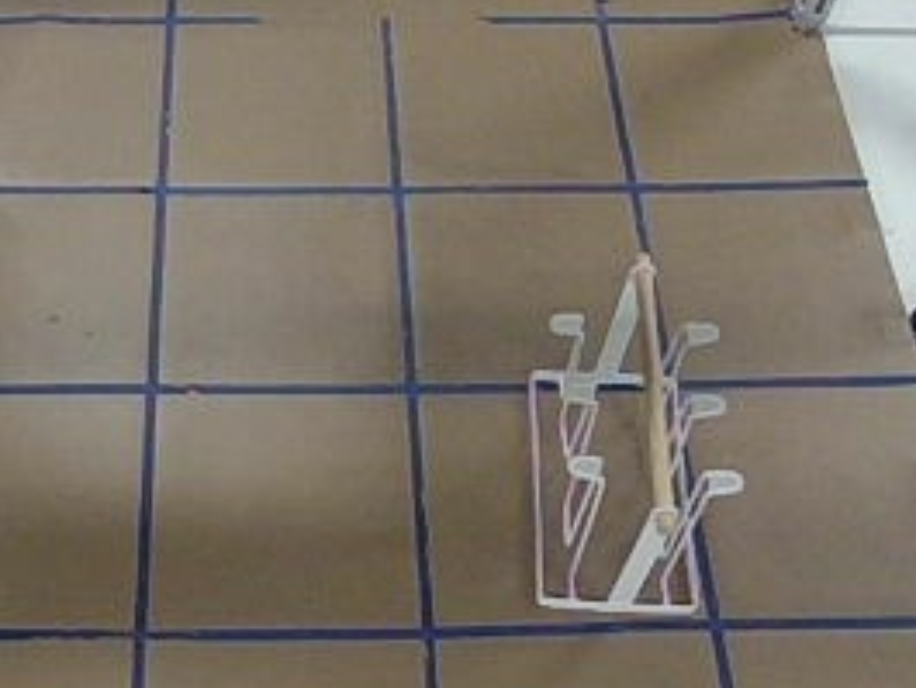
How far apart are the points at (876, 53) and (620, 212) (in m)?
0.479
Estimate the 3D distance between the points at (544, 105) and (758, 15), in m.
0.280
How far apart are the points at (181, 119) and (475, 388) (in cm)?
44.2
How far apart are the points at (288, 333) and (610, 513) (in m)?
0.340
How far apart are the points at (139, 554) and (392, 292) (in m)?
0.360
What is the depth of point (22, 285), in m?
1.241
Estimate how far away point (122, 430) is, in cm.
115.8
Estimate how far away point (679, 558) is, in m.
1.080
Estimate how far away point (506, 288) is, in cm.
123.2
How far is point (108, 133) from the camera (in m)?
1.342
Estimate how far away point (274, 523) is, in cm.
111.3
